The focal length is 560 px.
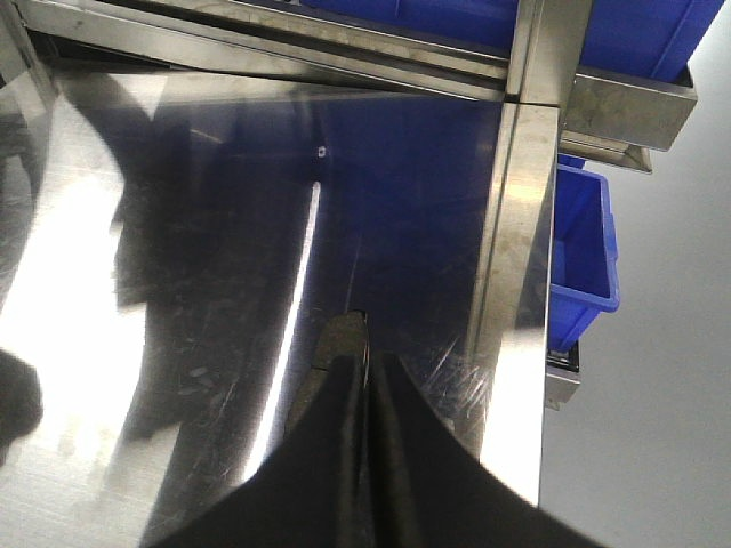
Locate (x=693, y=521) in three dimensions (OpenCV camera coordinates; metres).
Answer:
(0.589, 0.478, 1.016)

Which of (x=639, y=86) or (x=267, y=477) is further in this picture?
(x=639, y=86)

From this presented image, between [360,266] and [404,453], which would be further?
[360,266]

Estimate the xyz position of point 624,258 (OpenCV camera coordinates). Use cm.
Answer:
(66.2, 0.9, 145.0)

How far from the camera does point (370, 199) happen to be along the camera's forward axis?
48.5 cm

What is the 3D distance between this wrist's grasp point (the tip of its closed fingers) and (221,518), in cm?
6.0

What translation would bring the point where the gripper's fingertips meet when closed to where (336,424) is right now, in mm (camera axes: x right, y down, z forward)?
(-5, -4, -34)

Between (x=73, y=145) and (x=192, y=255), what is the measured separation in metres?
0.218

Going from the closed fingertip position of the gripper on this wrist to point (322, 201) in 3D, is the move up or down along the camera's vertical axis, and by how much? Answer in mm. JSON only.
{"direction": "up", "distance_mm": 76}

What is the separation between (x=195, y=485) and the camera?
31.2 cm

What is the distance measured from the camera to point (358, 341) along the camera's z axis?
1.187 ft

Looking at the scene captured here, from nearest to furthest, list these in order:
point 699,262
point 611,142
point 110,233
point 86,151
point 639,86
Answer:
point 110,233 → point 86,151 → point 639,86 → point 611,142 → point 699,262

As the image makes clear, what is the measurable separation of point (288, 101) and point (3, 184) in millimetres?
280

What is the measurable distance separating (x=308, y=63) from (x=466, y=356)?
1.315ft

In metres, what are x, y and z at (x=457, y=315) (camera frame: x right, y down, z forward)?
(0.064, 0.042, 0.390)

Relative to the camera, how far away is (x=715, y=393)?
3.874ft

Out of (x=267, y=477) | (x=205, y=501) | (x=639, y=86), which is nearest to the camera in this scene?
(x=267, y=477)

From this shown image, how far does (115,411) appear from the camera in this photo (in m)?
0.346

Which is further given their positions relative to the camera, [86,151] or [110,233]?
[86,151]

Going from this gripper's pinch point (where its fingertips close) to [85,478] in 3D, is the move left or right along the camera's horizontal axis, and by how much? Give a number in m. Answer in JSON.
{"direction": "left", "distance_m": 0.156}

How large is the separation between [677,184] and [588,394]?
30.99 inches

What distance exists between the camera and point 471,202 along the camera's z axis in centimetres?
47.7

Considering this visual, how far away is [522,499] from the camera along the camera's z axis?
0.225 ft

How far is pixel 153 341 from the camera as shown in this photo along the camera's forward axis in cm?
38.2

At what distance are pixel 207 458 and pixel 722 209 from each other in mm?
1644

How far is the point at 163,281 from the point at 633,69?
0.539 m

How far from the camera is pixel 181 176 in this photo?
0.515m
